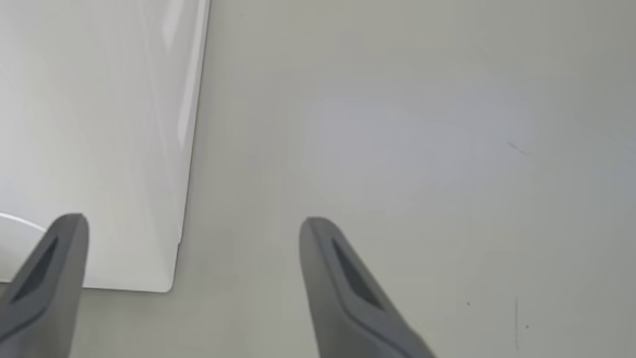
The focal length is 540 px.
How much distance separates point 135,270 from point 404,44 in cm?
35.4

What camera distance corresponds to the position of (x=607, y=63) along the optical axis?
0.546 metres

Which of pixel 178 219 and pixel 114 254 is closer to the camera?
pixel 114 254

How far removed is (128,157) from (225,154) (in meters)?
0.219

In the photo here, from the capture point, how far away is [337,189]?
433 millimetres

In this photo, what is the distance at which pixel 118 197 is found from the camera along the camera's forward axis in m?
0.240

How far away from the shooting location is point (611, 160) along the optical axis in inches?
18.76

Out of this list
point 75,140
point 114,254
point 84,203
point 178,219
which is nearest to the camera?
point 75,140

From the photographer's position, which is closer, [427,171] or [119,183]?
[119,183]

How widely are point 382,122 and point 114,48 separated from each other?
32.9 cm

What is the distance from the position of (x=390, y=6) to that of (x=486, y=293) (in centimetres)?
31.0

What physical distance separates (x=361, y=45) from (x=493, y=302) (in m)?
0.262

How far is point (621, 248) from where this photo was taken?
42.9cm

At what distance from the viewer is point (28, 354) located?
0.064 m

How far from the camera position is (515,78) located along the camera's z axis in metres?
0.525

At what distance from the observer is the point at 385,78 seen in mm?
511

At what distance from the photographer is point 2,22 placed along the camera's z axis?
0.501 ft

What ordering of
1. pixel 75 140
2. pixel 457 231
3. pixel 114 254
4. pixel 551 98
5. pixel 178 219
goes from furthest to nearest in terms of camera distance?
pixel 551 98
pixel 457 231
pixel 178 219
pixel 114 254
pixel 75 140

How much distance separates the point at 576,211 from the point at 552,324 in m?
0.097

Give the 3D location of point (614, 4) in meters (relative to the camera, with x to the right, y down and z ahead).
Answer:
(0.291, -0.176, 0.601)

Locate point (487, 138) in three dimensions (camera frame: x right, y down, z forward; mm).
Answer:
(134, -34, 479)

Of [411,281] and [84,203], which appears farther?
[411,281]

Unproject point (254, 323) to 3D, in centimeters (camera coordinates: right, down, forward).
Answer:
(-4.2, 9.7, 36.2)
